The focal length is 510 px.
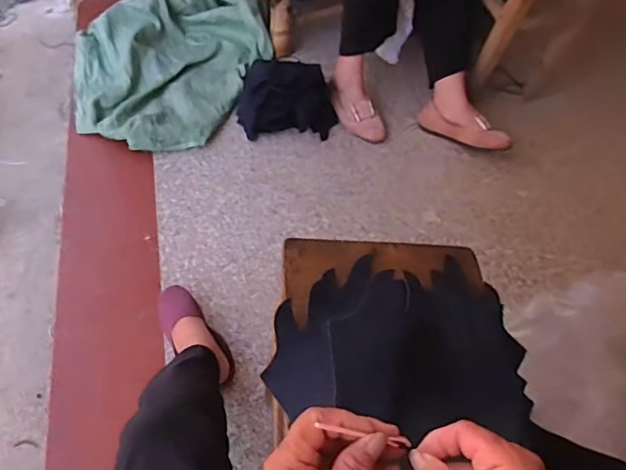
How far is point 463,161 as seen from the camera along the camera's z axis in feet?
4.58

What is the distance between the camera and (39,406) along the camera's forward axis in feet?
2.76

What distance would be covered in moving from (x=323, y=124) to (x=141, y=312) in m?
0.68

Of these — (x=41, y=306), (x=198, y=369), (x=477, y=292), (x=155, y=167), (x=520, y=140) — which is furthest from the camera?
(x=520, y=140)

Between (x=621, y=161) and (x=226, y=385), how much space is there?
3.678ft

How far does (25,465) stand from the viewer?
770 mm

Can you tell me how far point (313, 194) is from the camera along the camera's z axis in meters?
1.24

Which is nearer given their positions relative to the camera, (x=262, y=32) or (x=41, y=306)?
(x=41, y=306)

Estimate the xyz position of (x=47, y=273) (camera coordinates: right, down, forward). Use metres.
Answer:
(-0.565, 0.082, 1.012)

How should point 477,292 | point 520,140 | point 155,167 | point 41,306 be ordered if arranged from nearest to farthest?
point 477,292 → point 41,306 → point 155,167 → point 520,140

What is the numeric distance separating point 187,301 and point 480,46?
1048mm

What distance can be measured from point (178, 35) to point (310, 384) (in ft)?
4.34

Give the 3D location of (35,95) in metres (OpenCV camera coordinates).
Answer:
(-0.771, -0.383, 1.366)

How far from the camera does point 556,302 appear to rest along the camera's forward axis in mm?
881

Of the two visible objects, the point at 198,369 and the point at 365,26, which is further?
the point at 365,26

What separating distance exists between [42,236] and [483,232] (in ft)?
3.26

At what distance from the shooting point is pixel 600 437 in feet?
2.97

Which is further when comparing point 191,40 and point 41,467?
point 191,40

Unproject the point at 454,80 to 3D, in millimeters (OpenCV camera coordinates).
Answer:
(333, -369, 1393)

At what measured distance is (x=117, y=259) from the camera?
3.428ft

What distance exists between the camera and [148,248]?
1.08m

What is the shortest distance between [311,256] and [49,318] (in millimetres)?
629

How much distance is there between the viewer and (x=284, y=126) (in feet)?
4.40
